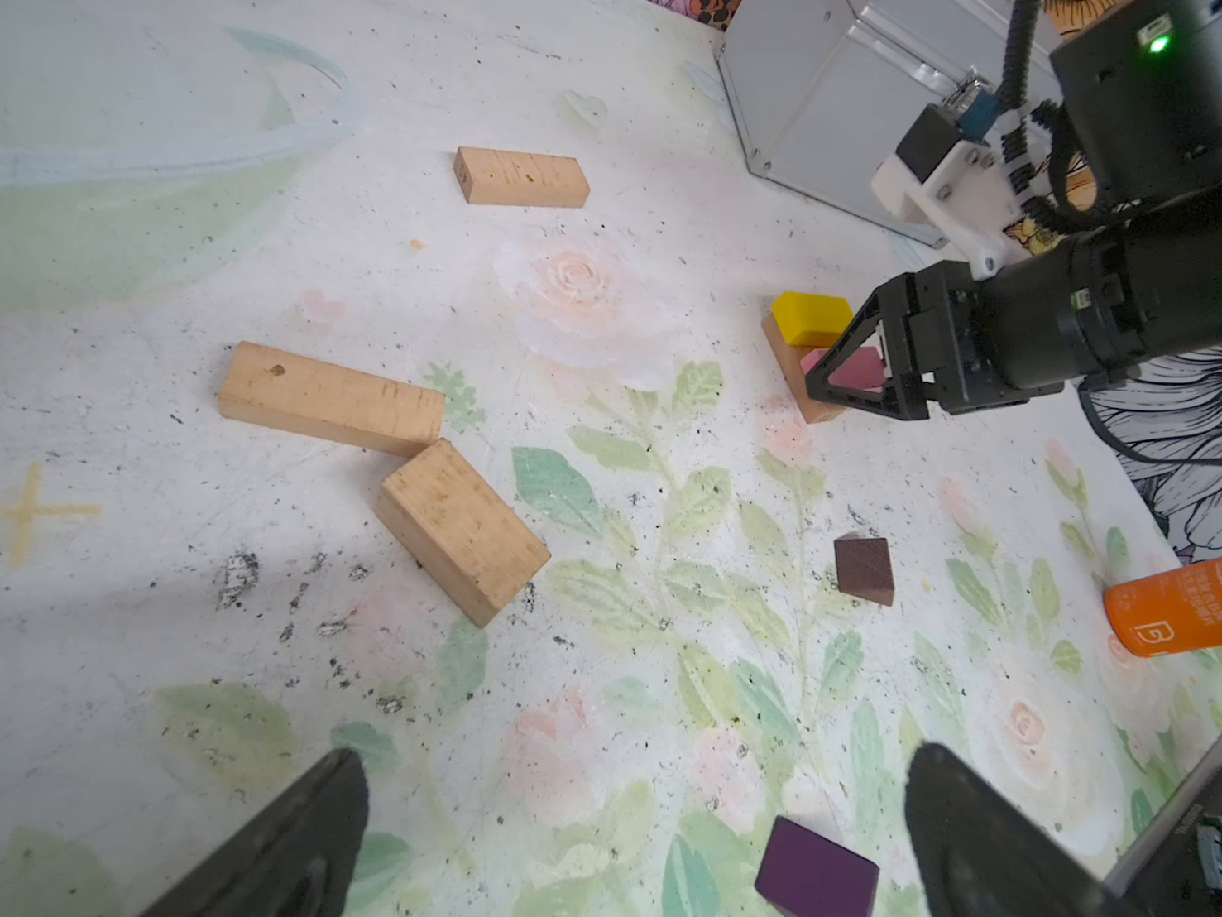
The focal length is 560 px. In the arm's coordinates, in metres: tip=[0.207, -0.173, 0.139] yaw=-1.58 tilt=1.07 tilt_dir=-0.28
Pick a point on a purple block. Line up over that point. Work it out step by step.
Purple block: at (817, 880)
Where the gripper would land: (470, 808)
Gap right in the image ~ 0.135 m
Gap up in the image ~ -0.024 m
Image right, in the arm's axes = (cos(yaw), sin(yaw)) = (cos(-1.58), sin(-1.58)) = (-0.009, -1.000)
Image up, in the arm's axes = (-sin(yaw), cos(yaw)) = (1.000, -0.009)
Move = gap right * image right + gap up * image up = 0.135 * (-0.009, -1.000) + (-0.024) * (1.000, -0.009) = (-0.025, -0.135) m
New position = tip + move = (0.207, -0.173) + (-0.025, -0.135) = (0.182, -0.308) m
Distance to move = sqrt((-0.025)**2 + (-0.135)**2) = 0.137 m
Lined up to begin with (within 0.02 m)? 0.137 >= 0.02, so no
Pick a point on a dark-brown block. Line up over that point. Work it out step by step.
Dark-brown block: at (861, 553)
Where the gripper would land: (470, 808)
Gap right in the image ~ 0.200 m
Gap up in the image ~ 0.118 m
Image right, in the arm's axes = (cos(yaw), sin(yaw)) = (cos(-1.58), sin(-1.58)) = (-0.009, -1.000)
Image up, in the arm's axes = (-sin(yaw), cos(yaw)) = (1.000, -0.009)
Move = gap right * image right + gap up * image up = 0.200 * (-0.009, -1.000) + 0.118 * (1.000, -0.009) = (0.116, -0.201) m
New position = tip + move = (0.207, -0.173) + (0.116, -0.201) = (0.323, -0.374) m
Distance to move = sqrt(0.116**2 + (-0.201)**2) = 0.232 m
Lined up to begin with (within 0.02 m)? 0.232 >= 0.02, so no
